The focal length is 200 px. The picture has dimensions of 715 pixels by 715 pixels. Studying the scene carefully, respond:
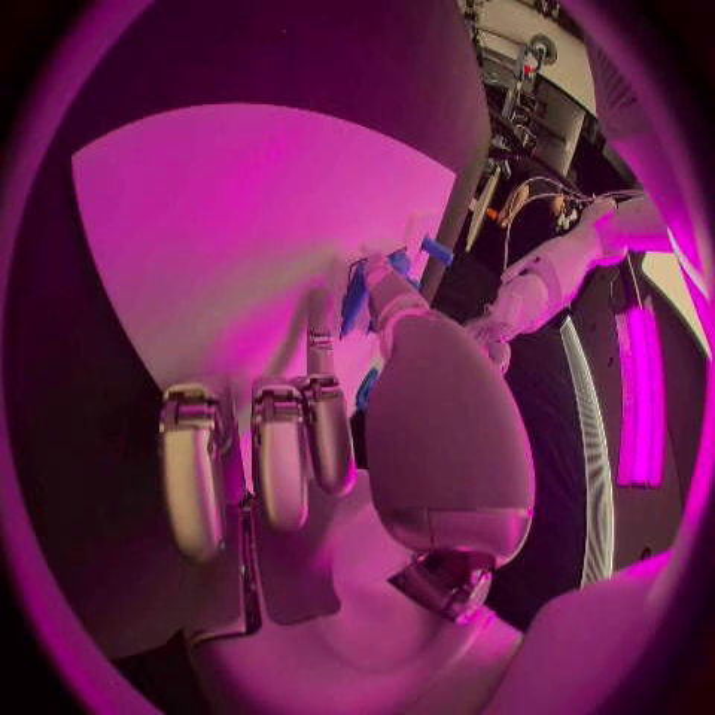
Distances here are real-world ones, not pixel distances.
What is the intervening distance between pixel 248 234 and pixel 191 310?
0.03 m

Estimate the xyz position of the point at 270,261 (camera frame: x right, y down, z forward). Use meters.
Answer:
(-0.040, -0.037, 0.088)

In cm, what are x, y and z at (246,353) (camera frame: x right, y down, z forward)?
(-5.8, -0.1, 10.1)

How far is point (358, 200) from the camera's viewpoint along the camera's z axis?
11.5 cm

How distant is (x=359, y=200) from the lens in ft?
0.38

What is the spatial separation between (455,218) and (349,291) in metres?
0.41

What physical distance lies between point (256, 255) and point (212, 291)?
24mm

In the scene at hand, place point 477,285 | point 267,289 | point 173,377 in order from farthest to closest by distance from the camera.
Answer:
1. point 477,285
2. point 267,289
3. point 173,377

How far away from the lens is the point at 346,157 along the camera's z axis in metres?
0.09

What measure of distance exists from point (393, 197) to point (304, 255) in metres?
0.09

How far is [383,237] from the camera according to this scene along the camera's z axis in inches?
6.40

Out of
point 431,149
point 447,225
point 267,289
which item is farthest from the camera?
point 447,225

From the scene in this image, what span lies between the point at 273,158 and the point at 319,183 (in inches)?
1.15

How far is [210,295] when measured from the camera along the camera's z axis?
7.0 centimetres

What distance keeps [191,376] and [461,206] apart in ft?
1.80

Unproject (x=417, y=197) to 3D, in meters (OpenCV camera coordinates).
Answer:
(0.068, -0.133, 0.178)

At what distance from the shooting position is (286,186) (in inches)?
2.92

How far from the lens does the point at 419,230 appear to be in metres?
0.22

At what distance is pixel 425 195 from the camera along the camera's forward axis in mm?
190

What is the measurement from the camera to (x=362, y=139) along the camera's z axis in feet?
0.30

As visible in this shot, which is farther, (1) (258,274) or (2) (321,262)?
(2) (321,262)

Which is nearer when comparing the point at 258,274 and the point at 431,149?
the point at 258,274

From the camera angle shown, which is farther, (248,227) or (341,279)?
(341,279)
